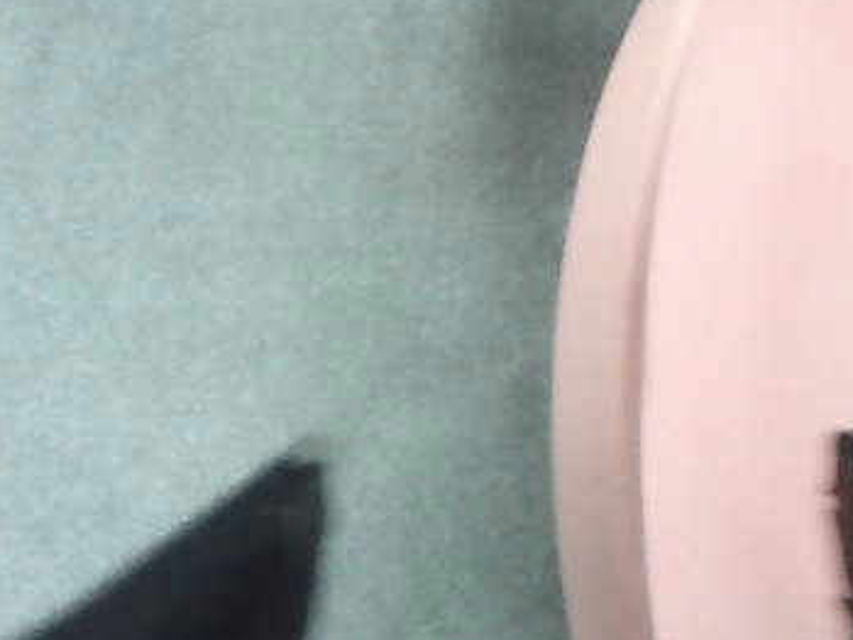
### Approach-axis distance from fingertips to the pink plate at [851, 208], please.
To be level with the pink plate at [851, 208], the gripper must still advance 10.3 centimetres.

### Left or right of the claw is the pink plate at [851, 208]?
Horizontally, the pink plate at [851, 208] is offset from the gripper to the right.

